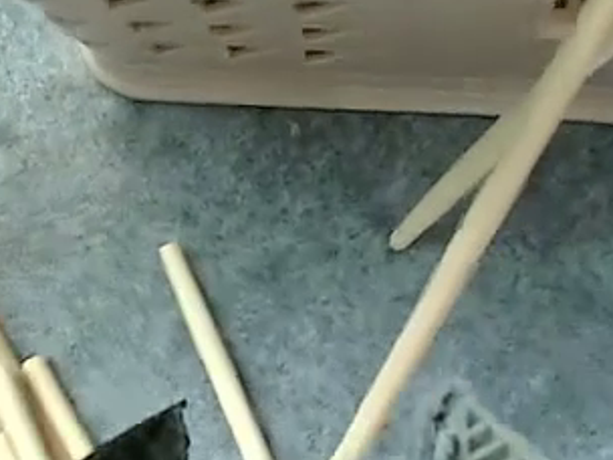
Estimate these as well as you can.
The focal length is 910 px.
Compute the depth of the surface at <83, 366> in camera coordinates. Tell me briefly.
Looks like 20.9 centimetres.
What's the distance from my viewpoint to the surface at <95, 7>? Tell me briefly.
I'd say 15.3 centimetres.
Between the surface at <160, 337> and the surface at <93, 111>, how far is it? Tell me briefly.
They're about 5.5 centimetres apart.
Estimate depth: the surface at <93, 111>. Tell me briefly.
I'd estimate 21.4 centimetres.
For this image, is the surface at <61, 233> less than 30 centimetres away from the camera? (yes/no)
Yes.
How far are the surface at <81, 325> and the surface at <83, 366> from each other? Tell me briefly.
Somewhere around 1.0 centimetres.
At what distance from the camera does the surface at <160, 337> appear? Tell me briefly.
About 20.8 centimetres.
